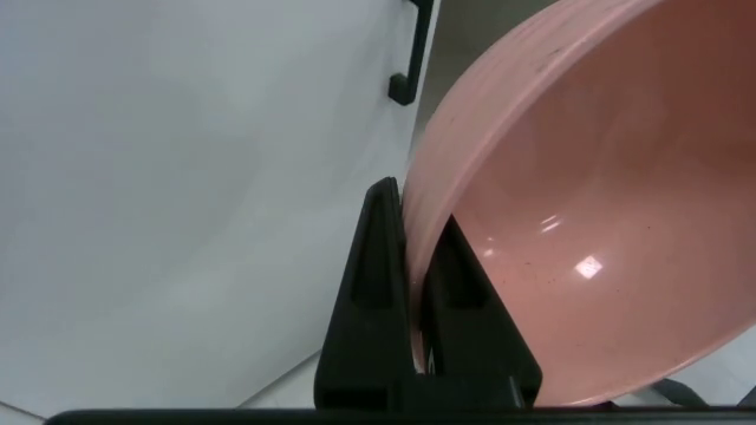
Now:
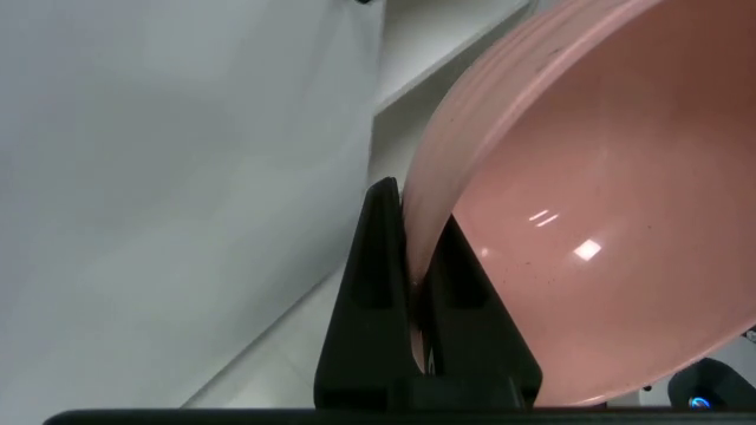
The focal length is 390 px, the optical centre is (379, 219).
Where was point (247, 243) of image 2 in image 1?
[274, 276]
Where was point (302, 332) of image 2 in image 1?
[303, 391]
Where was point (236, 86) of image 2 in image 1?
[294, 144]
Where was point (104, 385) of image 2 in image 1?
[131, 383]
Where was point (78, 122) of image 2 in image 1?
[190, 151]
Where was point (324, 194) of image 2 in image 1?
[344, 246]
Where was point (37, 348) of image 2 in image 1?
[102, 325]
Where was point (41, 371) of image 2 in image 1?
[96, 348]
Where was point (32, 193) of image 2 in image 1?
[148, 194]
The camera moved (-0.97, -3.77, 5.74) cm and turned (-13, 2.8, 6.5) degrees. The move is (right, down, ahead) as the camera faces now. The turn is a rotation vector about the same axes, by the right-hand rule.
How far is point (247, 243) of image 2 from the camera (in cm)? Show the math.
Same point in image 1: (274, 276)
Lens distortion: small
Without the rotation = (274, 276) rotated by (13, -2.8, -6.5) degrees = (257, 200)
Shift in y = 200 - 243 = -43 px
Pixels from centre = 200 - 219 = -19 px
Depth = (focal length * move down - pixels from centre * move ahead) / shift = (390 * (-3.77) - (-19) * 5.74) / (-43) = (-1470.3 - (-109.06)) / (-43) = -1361.24 / (-43) = 31.7 cm
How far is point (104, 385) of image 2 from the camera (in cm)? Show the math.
Same point in image 1: (131, 383)
Lens distortion: small
Without the rotation = (131, 383) rotated by (13, -2.8, -6.5) degrees = (138, 316)
Shift in y = 316 - 385 = -69 px
Pixels from centre = 316 - 219 = 97 px
Depth = (focal length * move down - pixels from centre * move ahead) / shift = (390 * (-3.77) - 97 * 5.74) / (-69) = (-1470.3 - 556.78) / (-69) = -2027.08 / (-69) = 29.4 cm
